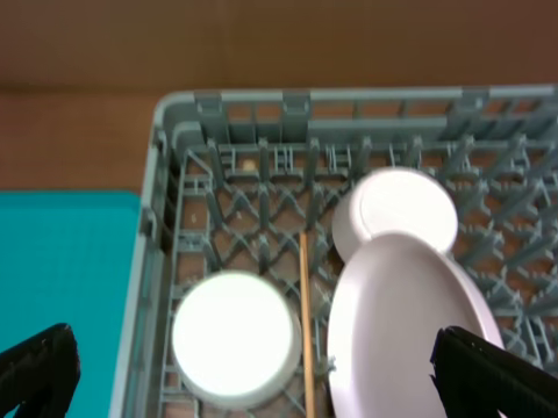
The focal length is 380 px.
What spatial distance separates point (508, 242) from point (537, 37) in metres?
0.254

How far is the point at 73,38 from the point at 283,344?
0.444 metres

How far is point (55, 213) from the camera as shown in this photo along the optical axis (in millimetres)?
445

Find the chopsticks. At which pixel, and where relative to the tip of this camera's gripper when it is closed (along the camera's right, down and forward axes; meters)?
(302, 289), offset (0.030, 0.049, 0.299)

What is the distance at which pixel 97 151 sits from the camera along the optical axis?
19.33 inches

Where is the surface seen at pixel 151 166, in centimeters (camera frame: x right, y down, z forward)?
(-12.5, -4.1, 36.1)

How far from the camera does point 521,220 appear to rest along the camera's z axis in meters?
0.440

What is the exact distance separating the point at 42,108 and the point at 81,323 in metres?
0.328

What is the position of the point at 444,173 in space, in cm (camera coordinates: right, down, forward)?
(19.3, -4.2, 45.2)

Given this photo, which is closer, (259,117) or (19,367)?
(19,367)

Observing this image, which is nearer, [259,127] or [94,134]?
[259,127]

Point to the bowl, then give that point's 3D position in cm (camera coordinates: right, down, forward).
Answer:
[234, 337], at (-3.6, 10.3, 30.1)

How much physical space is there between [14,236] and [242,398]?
1.120 ft

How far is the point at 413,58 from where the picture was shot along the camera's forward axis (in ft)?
1.632

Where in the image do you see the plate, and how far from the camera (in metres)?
(412,325), 0.293 metres

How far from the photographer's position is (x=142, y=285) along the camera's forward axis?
12.44 inches

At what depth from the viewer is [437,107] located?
1.430 feet

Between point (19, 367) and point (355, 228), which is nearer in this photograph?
point (19, 367)

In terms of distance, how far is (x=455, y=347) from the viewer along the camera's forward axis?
89 mm

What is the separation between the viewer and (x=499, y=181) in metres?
0.464
